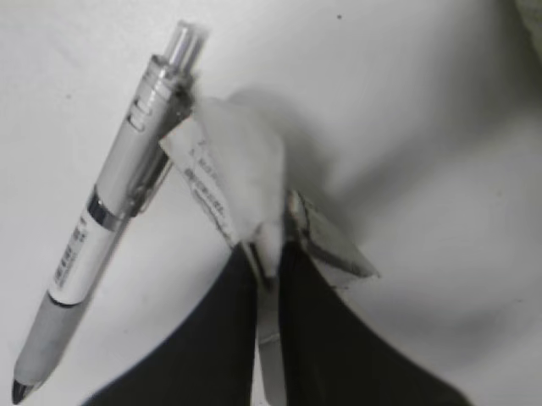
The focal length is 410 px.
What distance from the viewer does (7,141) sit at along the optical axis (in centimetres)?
12.4

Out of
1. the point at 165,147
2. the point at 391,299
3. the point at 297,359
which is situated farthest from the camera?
the point at 391,299

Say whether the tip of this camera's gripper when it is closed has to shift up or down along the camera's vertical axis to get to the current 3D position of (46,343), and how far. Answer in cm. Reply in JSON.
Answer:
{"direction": "down", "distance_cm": 2.9}

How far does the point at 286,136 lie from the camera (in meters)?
0.121

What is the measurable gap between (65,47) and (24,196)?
48 mm

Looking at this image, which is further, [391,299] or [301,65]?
[391,299]

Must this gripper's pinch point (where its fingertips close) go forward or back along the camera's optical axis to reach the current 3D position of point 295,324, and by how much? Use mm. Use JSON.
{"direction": "back", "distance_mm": 37}

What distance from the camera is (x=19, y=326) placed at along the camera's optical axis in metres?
0.148

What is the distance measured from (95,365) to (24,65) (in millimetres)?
106

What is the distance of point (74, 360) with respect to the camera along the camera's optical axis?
15.2cm

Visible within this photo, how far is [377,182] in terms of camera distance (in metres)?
0.125

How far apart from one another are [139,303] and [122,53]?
0.081 m

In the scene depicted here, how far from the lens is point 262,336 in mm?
117

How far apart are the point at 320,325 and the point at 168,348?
0.028 meters

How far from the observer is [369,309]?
0.462ft

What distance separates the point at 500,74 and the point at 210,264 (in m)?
0.102

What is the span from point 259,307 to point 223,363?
0.153ft

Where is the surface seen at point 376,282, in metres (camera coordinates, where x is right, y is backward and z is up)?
(0.034, -0.137, -0.031)

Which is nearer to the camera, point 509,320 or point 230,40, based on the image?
point 230,40

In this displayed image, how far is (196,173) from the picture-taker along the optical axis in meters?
0.112

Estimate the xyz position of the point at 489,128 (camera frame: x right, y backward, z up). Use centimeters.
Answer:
(6.1, -11.9, 1.6)

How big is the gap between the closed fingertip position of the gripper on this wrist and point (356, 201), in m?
0.035

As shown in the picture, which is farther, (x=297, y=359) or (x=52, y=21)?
(x=52, y=21)

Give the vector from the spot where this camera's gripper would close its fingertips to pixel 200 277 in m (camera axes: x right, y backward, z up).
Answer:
(-0.023, -0.017, -0.005)

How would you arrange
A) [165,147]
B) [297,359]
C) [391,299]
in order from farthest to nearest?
1. [391,299]
2. [165,147]
3. [297,359]

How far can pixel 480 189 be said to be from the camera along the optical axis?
12.5 centimetres

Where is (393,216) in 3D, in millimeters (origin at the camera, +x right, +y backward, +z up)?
(37, -129, -9)
